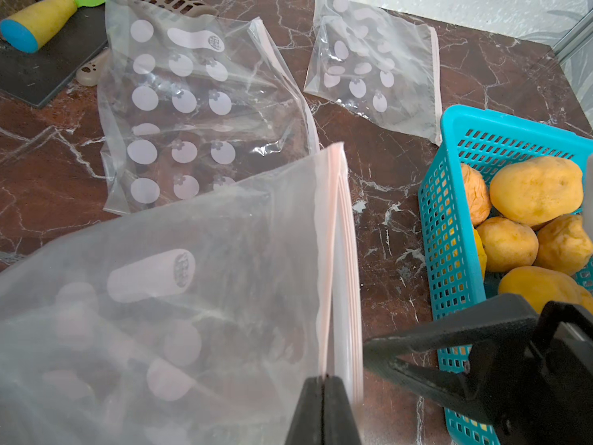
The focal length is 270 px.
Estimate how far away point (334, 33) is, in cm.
40.0
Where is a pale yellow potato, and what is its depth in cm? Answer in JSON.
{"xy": [535, 191], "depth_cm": 29.3}
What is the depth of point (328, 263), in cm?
10.0
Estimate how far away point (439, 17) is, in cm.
54.2
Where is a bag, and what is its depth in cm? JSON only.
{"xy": [203, 111], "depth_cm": 31.4}
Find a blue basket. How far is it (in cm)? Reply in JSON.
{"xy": [489, 139], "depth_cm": 32.2}
